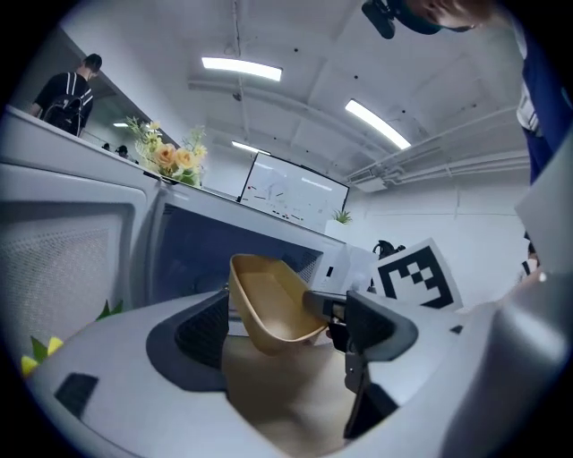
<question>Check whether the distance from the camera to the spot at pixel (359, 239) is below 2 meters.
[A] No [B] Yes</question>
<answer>[A]</answer>
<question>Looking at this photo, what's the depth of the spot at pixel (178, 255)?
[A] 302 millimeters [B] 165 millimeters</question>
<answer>[A]</answer>
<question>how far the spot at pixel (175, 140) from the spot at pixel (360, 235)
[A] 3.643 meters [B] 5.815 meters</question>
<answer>[B]</answer>
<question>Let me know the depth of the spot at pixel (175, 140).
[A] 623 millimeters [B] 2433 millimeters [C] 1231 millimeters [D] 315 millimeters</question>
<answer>[B]</answer>
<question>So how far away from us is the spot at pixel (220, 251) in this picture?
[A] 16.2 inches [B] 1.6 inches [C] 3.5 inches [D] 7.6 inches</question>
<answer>[A]</answer>
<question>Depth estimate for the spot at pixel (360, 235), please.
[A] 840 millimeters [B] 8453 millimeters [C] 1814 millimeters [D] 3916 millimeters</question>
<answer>[D]</answer>
